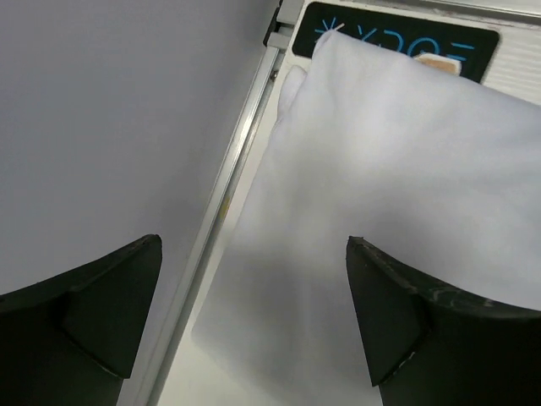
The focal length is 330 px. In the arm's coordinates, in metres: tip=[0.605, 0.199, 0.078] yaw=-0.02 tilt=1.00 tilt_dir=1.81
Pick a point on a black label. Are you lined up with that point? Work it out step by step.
Black label: at (398, 35)
Going straight down, the gripper lands at: (293, 239)
Gap right in the image ≈ 0.064 m
Gap up in the image ≈ 0.111 m
Image right, in the arm's axes = (cos(yaw), sin(yaw)) = (cos(-0.02), sin(-0.02)) = (1.000, -0.020)
Image up, in the arm's axes = (-sin(yaw), cos(yaw)) = (0.020, 1.000)
Move = gap right × image right + gap up × image up = 0.064 × (1.000, -0.020) + 0.111 × (0.020, 1.000) = (0.066, 0.110) m
New position = tip + move = (0.605, 0.199) + (0.066, 0.110) = (0.671, 0.309) m
Length of the move = √(0.066² + 0.110²) = 0.128 m
Lined up (within 0.02 m)? 0.128 ≥ 0.02, so no
